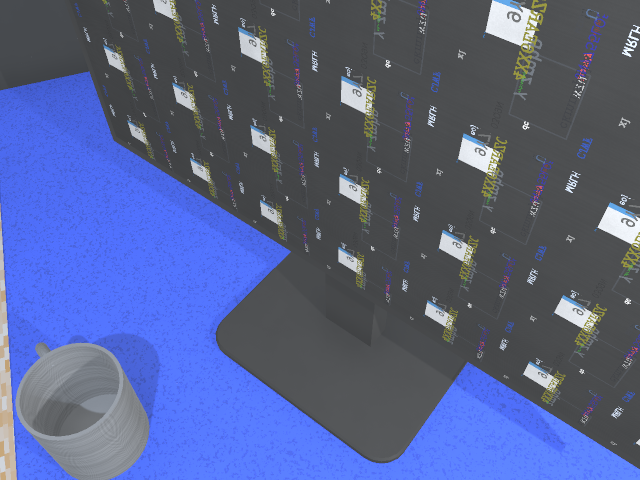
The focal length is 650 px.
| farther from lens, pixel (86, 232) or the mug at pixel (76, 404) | pixel (86, 232) |
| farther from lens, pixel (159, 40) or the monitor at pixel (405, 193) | pixel (159, 40) |
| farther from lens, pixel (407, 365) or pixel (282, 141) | pixel (407, 365) |
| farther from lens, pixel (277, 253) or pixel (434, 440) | pixel (277, 253) |
